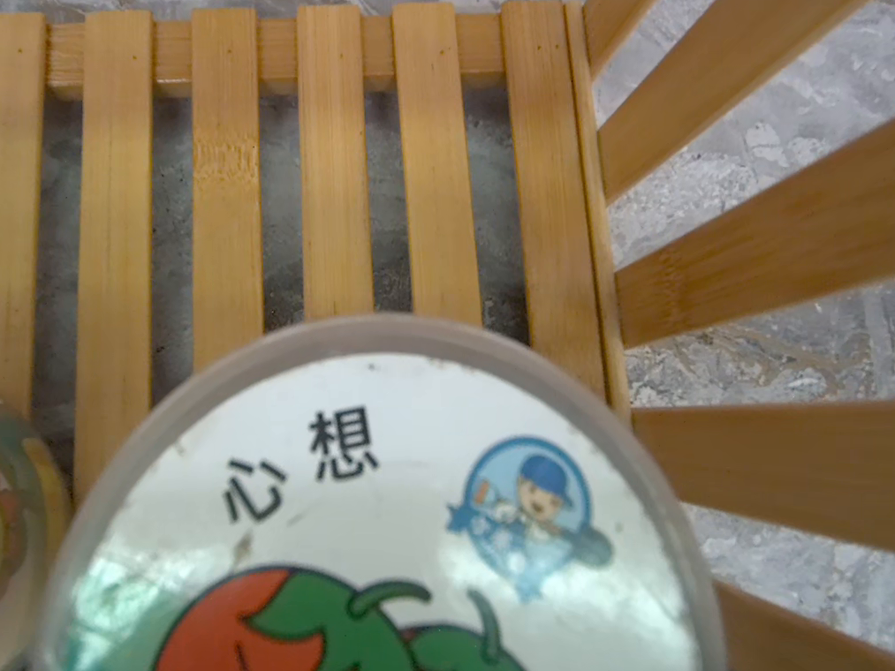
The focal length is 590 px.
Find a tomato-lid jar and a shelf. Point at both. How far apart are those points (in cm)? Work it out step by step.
Tomato-lid jar: pixel (379, 594), depth ≈ 7.0 cm
Shelf: pixel (116, 151), depth ≈ 17.2 cm
Gap in the image plane ≈ 10.6 cm
Depth gap = 17.2 - 7.0 = 10.2 cm
Straight-line distance = √(gap in the image plane² + depth gap²) = √(10.6² + 10.2²) = 14.7 cm
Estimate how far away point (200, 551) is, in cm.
7.0
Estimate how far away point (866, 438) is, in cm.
9.4
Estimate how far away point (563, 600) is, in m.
0.071
